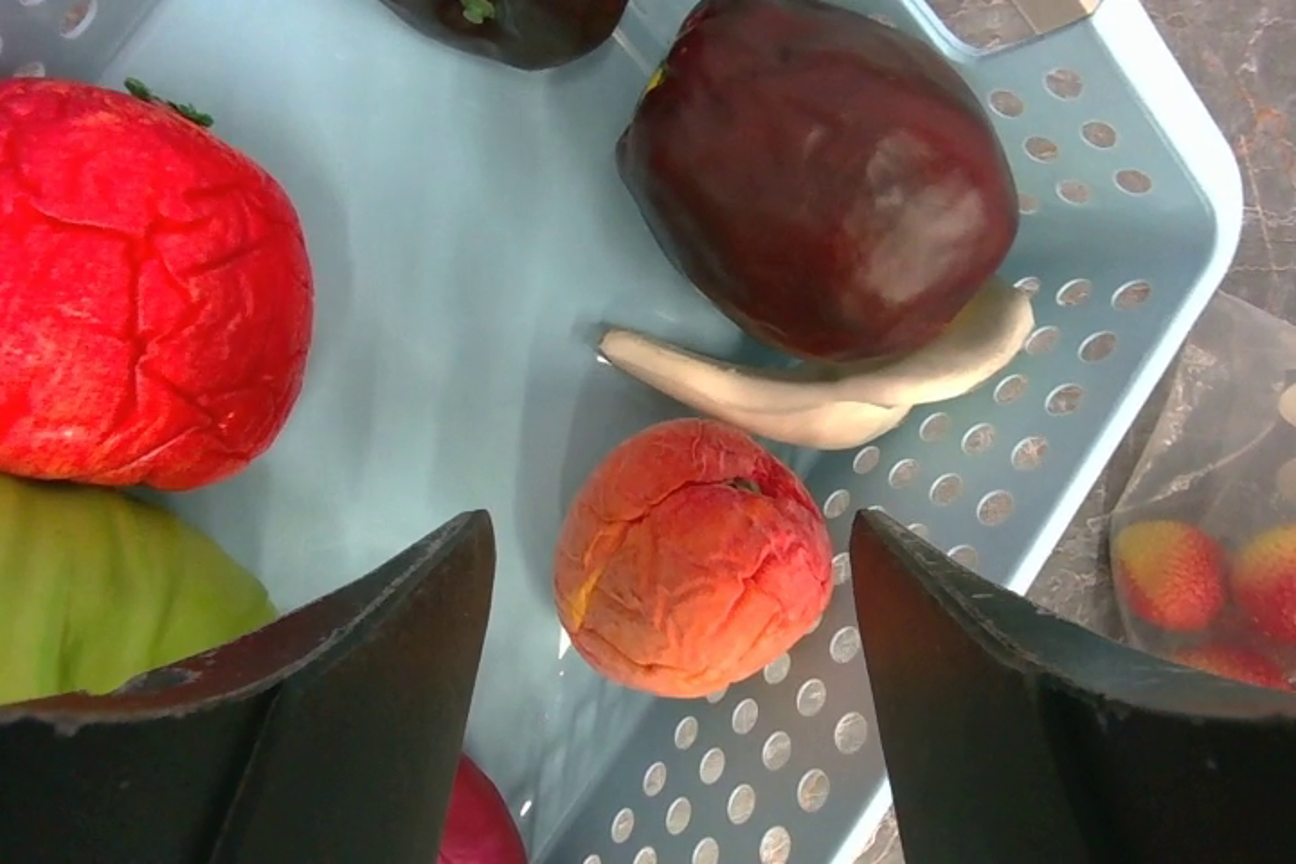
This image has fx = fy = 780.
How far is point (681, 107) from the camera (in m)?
0.152
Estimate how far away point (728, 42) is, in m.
0.149
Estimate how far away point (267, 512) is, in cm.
18.0
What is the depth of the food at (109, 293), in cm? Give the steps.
True span: about 5.9 cm
Edge pixels: (109, 90), (109, 483)
Span in pixels = 483 - 90 = 393 px
Distance = focal length * true span / span in pixels = 780 * 5.9 / 393 = 11.7 cm
